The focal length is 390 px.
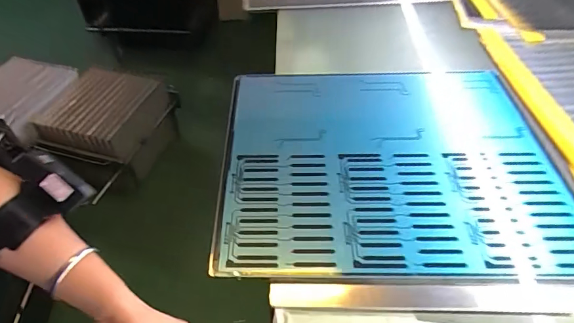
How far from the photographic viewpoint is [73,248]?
0.38 m

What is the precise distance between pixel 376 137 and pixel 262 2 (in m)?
0.64

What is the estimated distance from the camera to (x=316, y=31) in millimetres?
1235

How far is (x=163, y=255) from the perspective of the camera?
1.34 m

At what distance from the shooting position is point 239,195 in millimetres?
572

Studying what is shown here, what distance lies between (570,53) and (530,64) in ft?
0.30

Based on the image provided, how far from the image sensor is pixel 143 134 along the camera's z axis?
1640 millimetres

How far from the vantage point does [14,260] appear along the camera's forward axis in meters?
0.35

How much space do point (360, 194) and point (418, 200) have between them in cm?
8.2

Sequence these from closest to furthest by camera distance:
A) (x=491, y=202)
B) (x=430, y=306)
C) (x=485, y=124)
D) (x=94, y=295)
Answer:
1. (x=94, y=295)
2. (x=430, y=306)
3. (x=491, y=202)
4. (x=485, y=124)

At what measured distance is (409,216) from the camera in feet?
1.78

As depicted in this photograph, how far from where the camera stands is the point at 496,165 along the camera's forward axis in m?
0.61

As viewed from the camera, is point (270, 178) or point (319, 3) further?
point (319, 3)

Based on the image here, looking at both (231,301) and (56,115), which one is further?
(56,115)

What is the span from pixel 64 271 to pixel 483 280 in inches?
18.71

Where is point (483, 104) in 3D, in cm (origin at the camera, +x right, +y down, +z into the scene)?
(35.1, -10.2, 72.3)

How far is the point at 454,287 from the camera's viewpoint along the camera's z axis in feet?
1.55

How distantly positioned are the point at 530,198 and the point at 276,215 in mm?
359

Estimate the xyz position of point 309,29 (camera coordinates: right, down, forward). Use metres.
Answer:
(0.067, -0.404, 1.217)

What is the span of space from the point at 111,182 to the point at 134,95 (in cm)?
38.2

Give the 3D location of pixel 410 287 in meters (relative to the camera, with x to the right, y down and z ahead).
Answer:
(0.150, 0.153, 0.473)

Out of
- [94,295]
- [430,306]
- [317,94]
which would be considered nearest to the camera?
[94,295]

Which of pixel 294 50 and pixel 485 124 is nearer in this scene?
pixel 485 124
